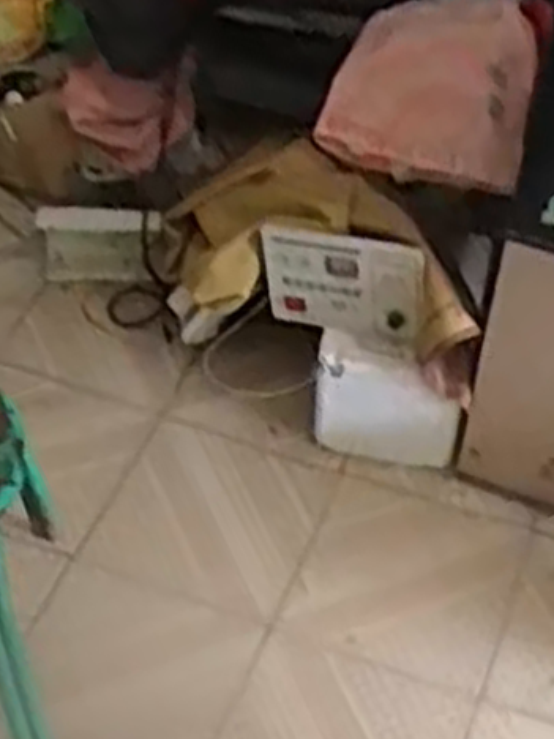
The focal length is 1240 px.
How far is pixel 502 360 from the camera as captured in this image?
154.9 cm

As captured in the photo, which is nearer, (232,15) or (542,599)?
(542,599)

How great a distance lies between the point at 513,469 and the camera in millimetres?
1639

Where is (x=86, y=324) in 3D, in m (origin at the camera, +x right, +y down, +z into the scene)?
(-0.275, -0.062, 1.819)

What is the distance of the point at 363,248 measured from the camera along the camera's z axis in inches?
59.18

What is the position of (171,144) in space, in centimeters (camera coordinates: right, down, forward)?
(-14.7, -31.0, 178.8)

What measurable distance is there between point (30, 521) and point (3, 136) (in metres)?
0.522

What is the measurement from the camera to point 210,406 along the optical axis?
176.3 cm

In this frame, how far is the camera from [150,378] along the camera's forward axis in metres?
1.788

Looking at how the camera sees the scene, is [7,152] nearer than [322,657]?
No

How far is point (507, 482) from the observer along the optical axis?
65.02 inches

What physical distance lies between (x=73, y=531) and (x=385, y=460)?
1.432ft

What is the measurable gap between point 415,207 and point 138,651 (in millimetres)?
685

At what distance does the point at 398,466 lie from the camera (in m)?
1.698

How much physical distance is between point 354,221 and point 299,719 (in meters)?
0.619

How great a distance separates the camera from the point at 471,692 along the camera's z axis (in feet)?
4.993

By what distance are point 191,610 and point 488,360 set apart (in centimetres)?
49.6

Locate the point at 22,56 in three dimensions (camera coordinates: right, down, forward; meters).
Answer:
(-0.349, -0.426, 1.784)

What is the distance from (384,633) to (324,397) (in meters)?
0.329

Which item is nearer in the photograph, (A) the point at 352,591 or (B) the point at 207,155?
(A) the point at 352,591

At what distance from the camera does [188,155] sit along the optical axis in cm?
183.9
